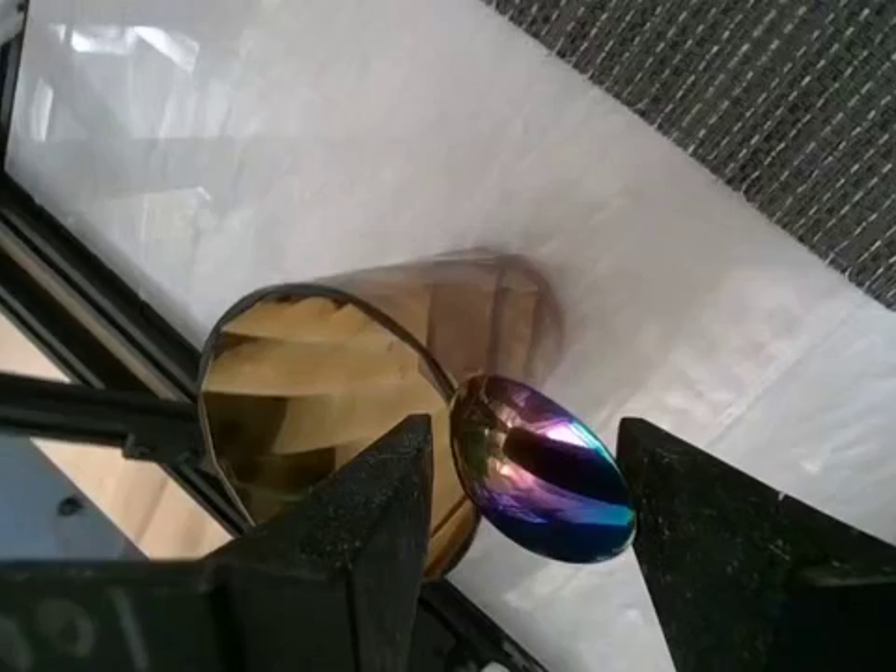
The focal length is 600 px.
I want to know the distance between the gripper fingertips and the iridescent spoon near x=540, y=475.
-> 0.007 meters.
